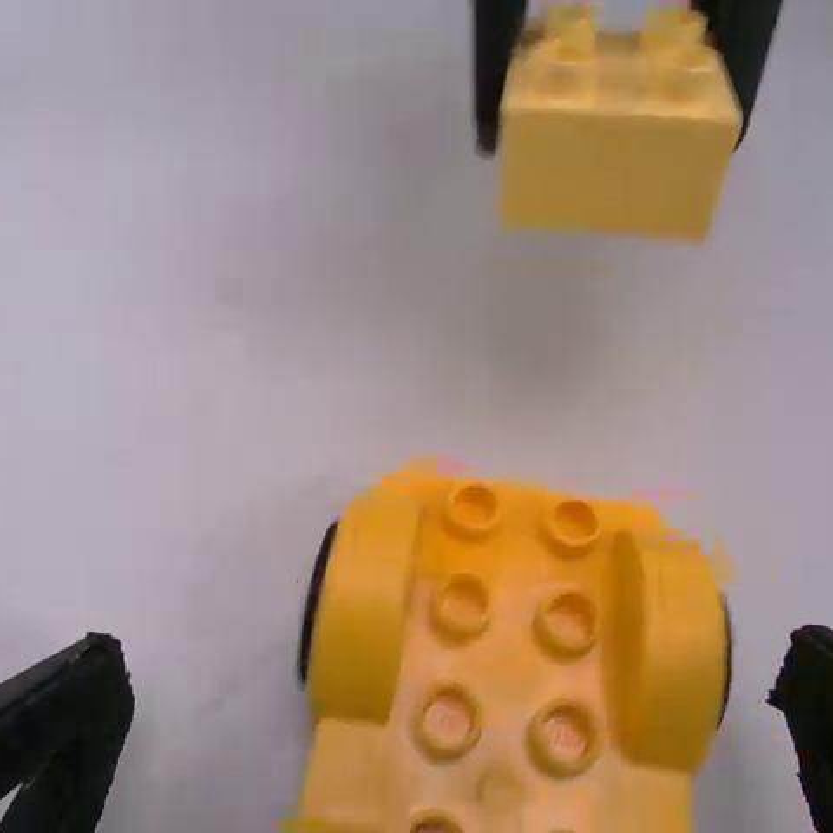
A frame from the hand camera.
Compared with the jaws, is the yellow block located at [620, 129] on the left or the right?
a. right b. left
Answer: a
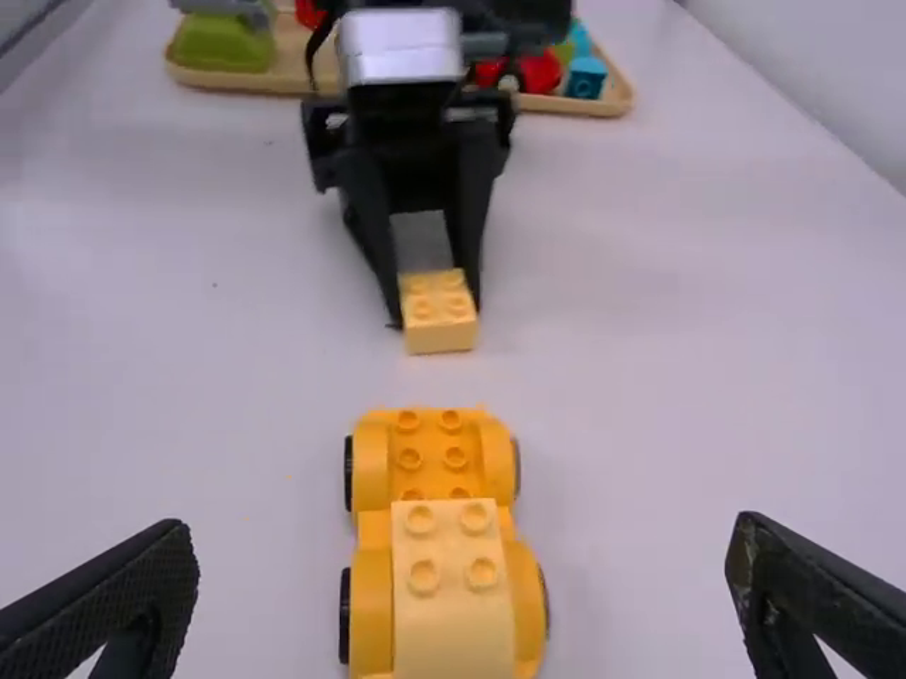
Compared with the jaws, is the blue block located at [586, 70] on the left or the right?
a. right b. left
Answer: a
